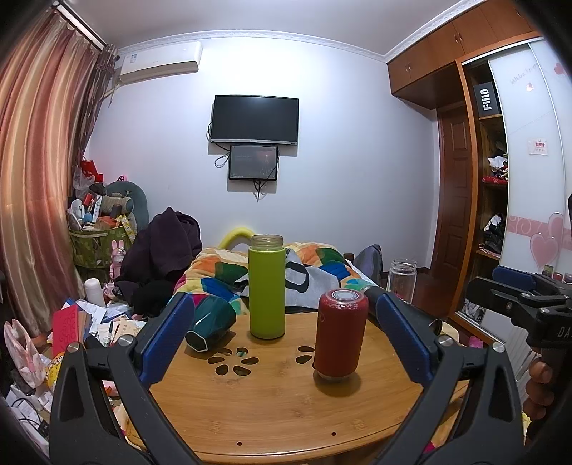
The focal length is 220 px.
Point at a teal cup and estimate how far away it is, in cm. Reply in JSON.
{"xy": [211, 323], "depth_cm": 30.6}
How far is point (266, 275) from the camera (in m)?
0.343
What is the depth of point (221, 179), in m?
1.765
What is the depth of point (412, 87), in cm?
158.9
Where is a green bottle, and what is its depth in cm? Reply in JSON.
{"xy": [267, 286], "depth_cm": 34.5}
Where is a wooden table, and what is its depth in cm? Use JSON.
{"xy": [271, 411], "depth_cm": 19.2}
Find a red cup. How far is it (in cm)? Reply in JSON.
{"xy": [340, 334], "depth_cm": 22.2}
